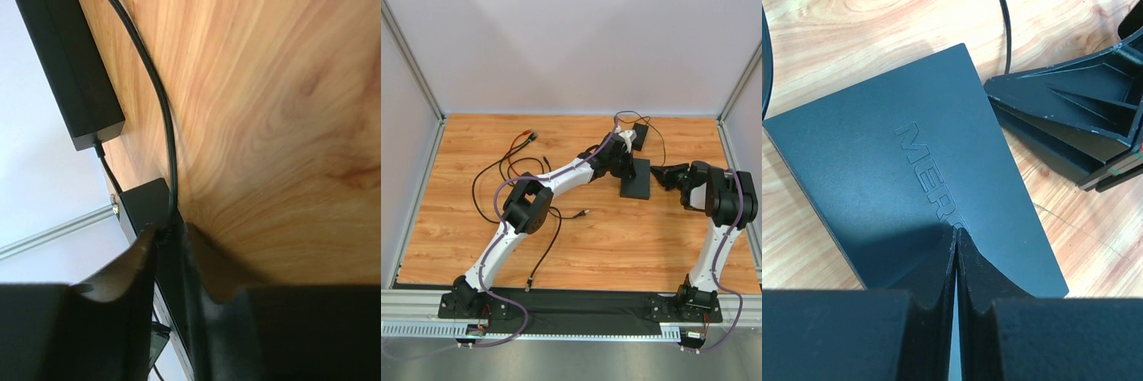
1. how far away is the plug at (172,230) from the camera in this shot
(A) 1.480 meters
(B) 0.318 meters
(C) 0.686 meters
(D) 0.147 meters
D
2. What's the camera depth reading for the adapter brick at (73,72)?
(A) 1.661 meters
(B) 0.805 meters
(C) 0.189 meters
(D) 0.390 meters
C
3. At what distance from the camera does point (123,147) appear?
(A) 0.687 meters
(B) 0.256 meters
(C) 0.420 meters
B
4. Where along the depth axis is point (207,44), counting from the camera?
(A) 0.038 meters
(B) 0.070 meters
B
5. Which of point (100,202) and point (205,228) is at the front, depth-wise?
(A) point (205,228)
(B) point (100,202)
A
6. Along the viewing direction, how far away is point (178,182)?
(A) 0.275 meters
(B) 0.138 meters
B
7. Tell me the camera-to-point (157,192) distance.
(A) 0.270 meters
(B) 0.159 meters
B
